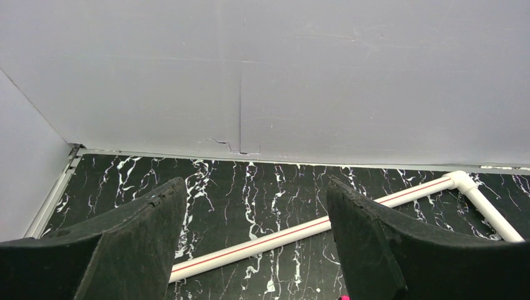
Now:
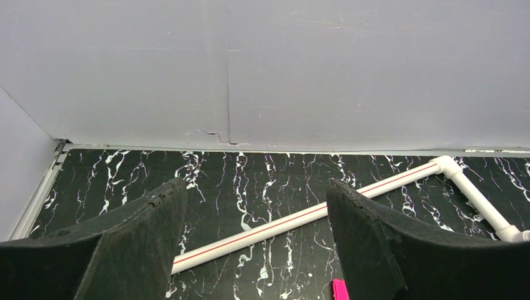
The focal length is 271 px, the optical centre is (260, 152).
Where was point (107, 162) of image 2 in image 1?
[118, 167]
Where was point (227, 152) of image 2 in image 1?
[237, 161]
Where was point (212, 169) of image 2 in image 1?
[222, 178]
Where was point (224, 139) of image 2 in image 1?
[234, 148]
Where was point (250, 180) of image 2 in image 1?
[259, 190]
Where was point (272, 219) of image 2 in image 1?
[280, 229]
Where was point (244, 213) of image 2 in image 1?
[252, 224]
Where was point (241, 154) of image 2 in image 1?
[251, 164]
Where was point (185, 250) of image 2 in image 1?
[192, 258]
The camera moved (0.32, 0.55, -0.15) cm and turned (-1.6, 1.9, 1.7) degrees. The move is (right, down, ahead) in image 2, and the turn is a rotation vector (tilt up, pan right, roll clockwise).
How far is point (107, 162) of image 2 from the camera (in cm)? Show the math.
In image 1: (118, 167)
Lens distortion: small
Corrected for the turn = (118, 167) rotated by (1.6, -1.9, -1.7) degrees = (107, 164)
Shift in y = 164 - 162 = 2 px, too small to triangulate
Estimated depth ≈ 57.0 cm
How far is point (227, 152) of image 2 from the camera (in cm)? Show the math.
In image 1: (237, 161)
Lens distortion: small
Corrected for the turn = (237, 161) rotated by (1.6, -1.9, -1.7) degrees = (228, 154)
Shift in y = 154 - 152 = 2 px, too small to triangulate
Estimated depth ≈ 59.9 cm
